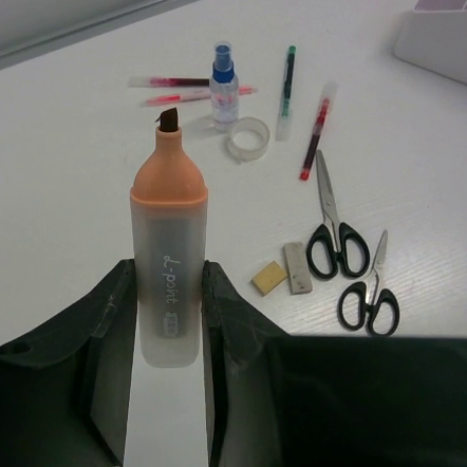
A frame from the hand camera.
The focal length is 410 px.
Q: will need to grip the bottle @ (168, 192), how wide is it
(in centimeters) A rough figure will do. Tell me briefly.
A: The bottle @ (168, 192) measures 2 cm across.
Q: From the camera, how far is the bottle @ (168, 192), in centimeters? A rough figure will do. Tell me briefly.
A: The bottle @ (168, 192) sits 12 cm from the camera.
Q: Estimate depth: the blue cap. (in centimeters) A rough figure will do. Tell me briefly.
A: Looking through the camera, the blue cap is about 42 cm away.
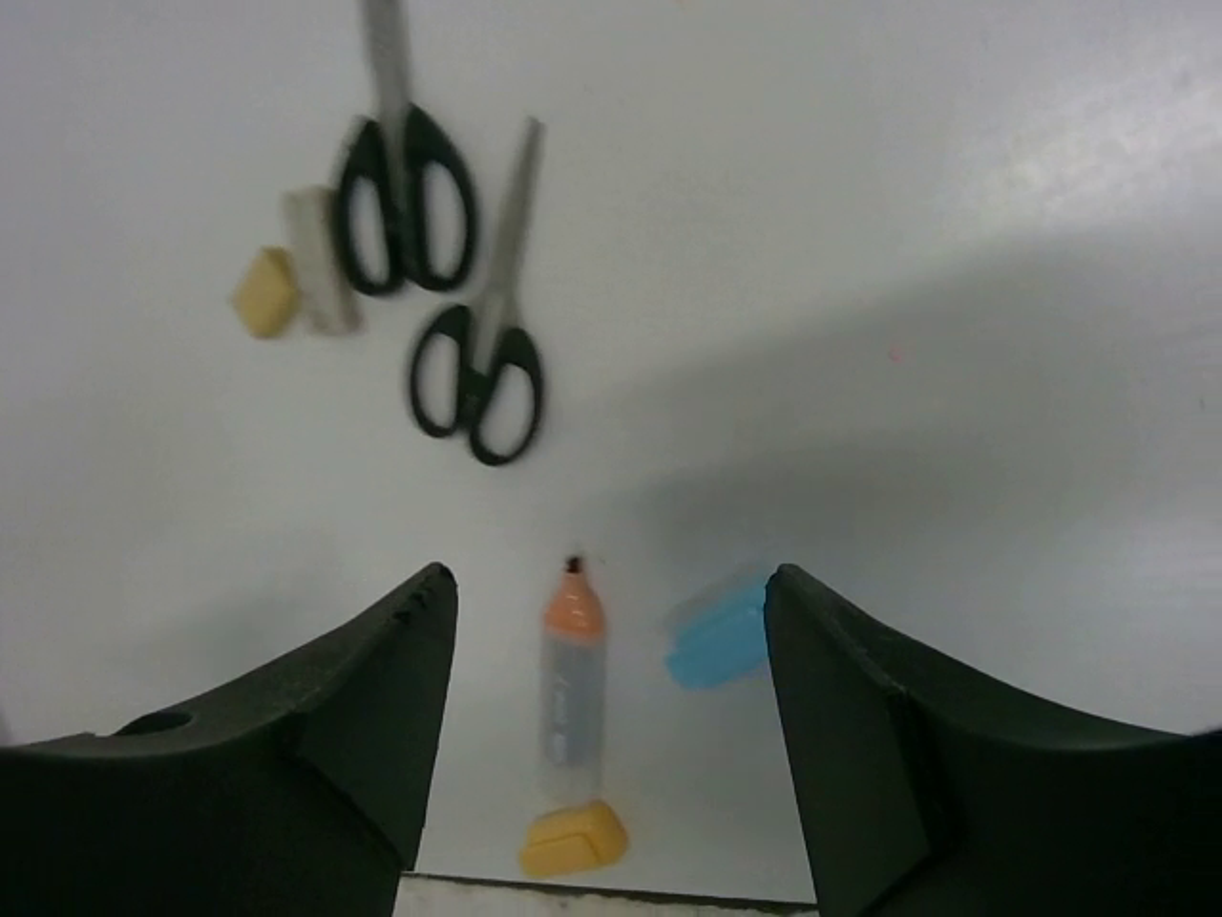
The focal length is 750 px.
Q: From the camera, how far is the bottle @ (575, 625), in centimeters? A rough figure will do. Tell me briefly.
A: The bottle @ (575, 625) sits 27 cm from the camera.
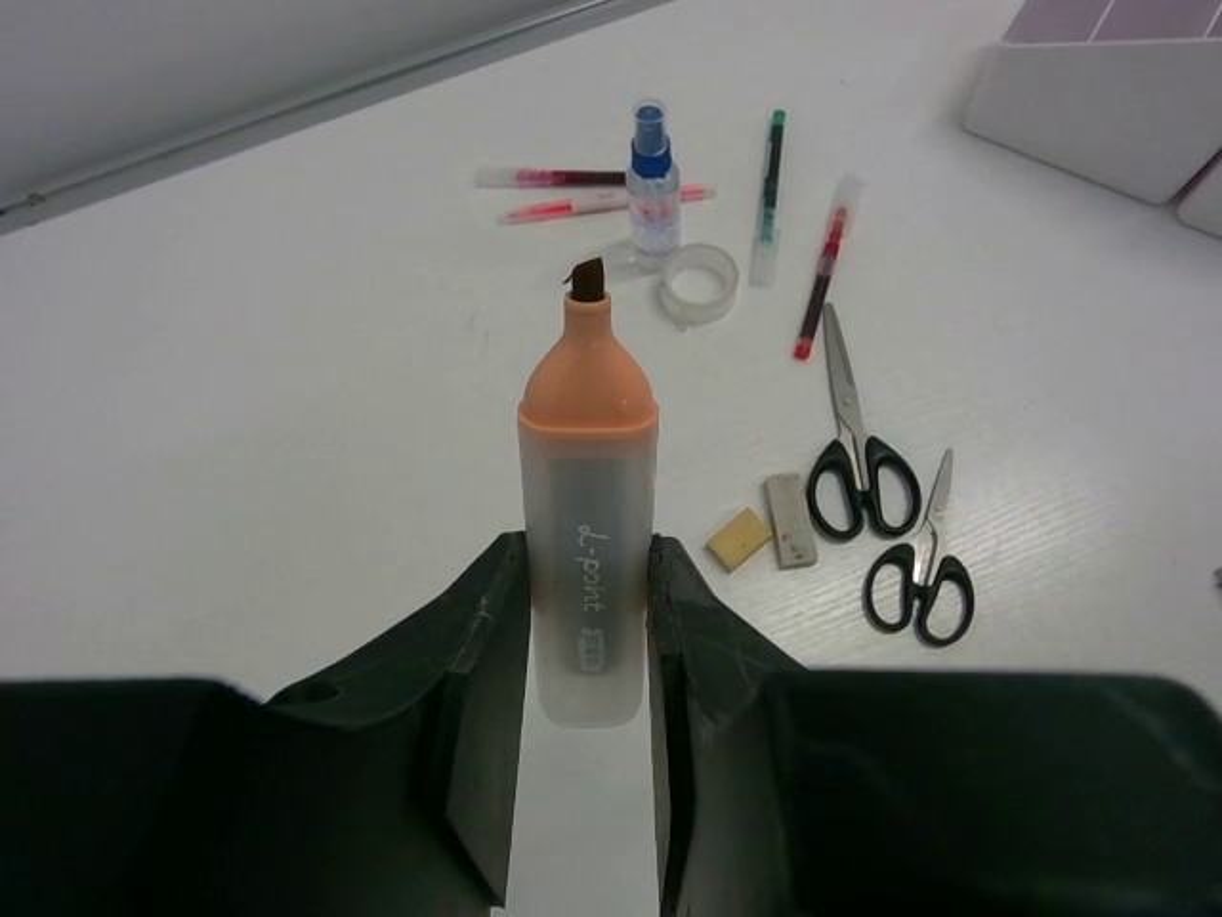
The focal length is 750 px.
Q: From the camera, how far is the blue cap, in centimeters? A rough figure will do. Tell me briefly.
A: The blue cap sits 40 cm from the camera.
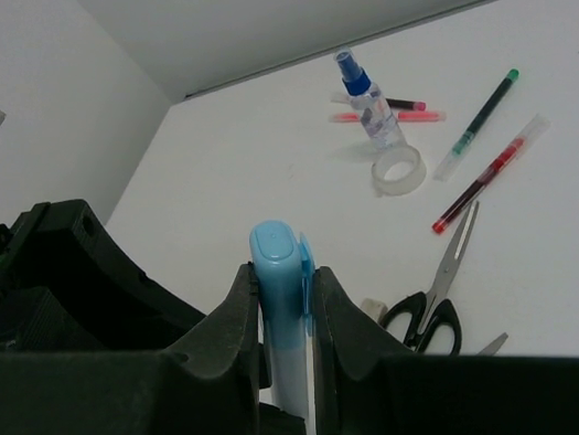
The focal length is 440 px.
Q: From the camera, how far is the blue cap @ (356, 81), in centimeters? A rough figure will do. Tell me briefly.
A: The blue cap @ (356, 81) sits 39 cm from the camera.
